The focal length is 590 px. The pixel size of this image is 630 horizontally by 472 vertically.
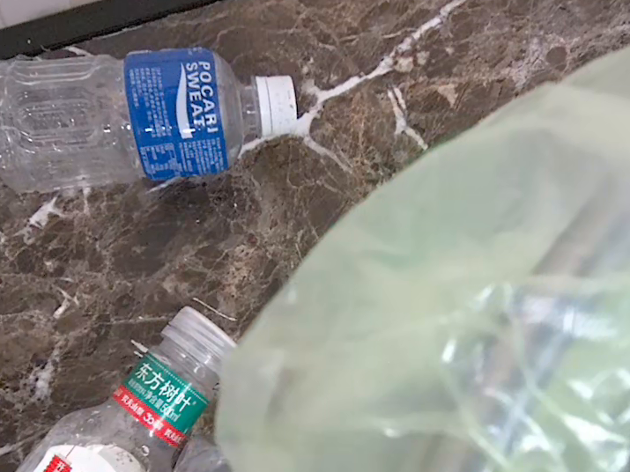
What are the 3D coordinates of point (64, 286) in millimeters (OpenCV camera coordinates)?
(-143, 30, 348)

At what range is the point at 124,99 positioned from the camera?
31.8 centimetres

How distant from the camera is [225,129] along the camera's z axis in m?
0.326

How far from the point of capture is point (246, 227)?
36.6 centimetres

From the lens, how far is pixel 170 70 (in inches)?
12.62

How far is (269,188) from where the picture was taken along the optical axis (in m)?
0.375

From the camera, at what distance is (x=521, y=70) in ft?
1.358

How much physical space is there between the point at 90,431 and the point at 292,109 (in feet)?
0.623

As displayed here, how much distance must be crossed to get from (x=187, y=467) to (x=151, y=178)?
0.150 metres

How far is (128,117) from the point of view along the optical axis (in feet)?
1.043

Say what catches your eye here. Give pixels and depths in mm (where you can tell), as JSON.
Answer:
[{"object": "thin green bag", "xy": [516, 345]}, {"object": "Pocari Sweat bottle", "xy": [141, 117], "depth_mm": 316}]

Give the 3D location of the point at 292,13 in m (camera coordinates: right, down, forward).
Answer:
(-0.014, -0.135, 0.412)

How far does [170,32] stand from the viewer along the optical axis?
40.0 centimetres
